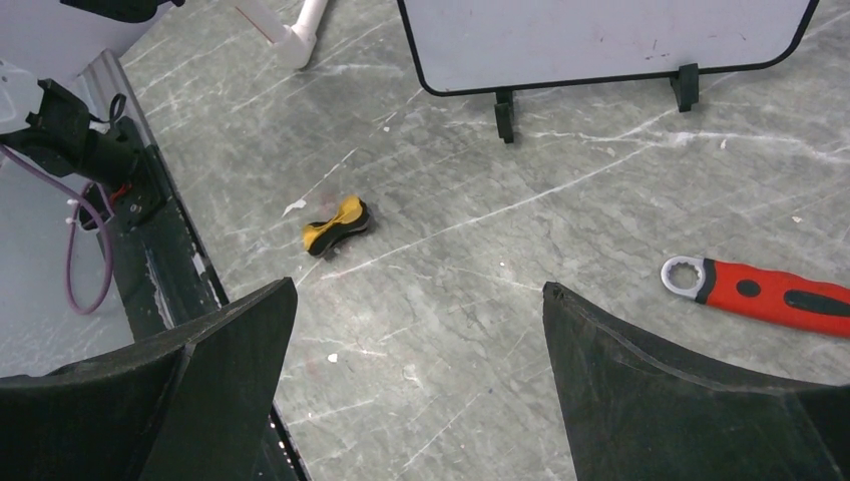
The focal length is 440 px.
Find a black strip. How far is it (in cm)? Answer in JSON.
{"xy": [710, 271], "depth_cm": 31.3}
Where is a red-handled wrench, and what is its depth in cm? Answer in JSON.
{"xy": [771, 296], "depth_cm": 29.3}
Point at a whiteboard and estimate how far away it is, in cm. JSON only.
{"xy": [491, 45], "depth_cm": 36.4}
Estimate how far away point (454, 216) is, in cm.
41.2
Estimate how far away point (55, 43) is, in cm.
70.0
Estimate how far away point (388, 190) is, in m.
0.448
